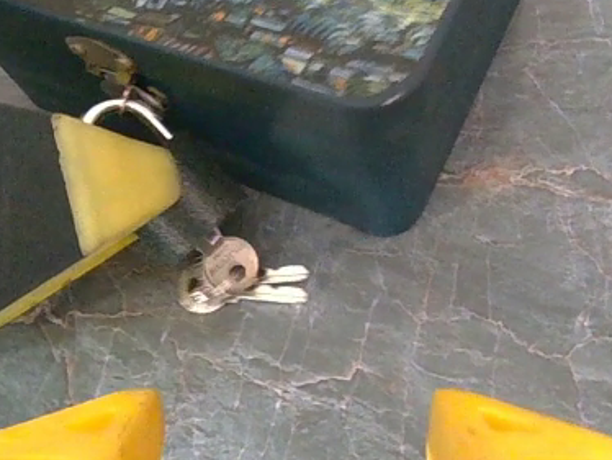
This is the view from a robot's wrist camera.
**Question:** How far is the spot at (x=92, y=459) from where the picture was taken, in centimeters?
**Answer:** 7.2

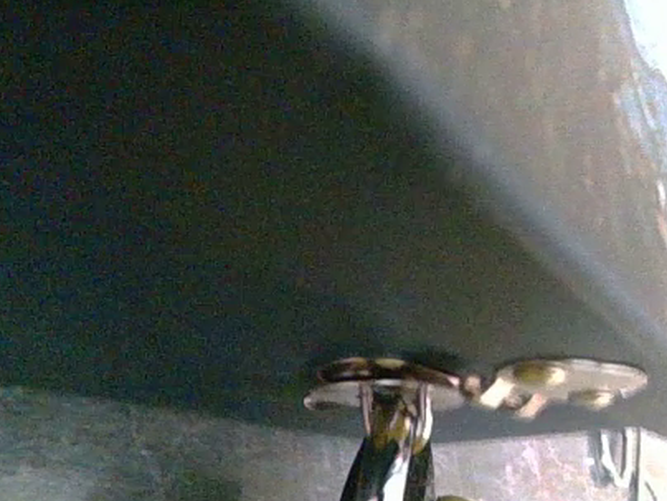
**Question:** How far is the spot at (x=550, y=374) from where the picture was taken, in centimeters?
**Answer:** 7.2

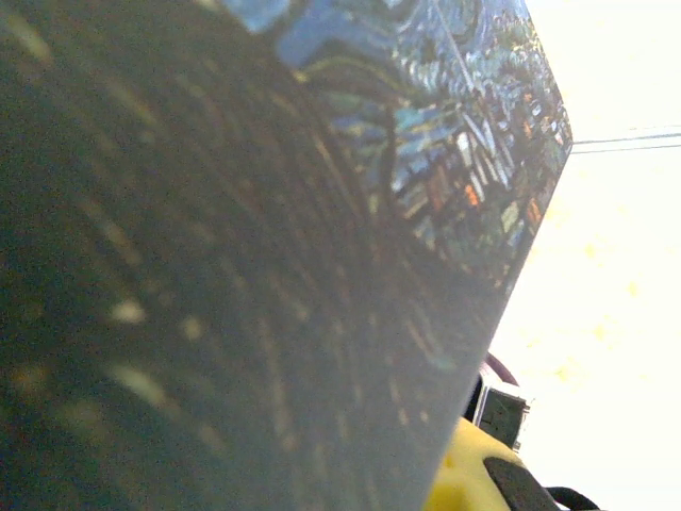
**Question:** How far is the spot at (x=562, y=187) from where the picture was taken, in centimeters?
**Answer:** 77.0

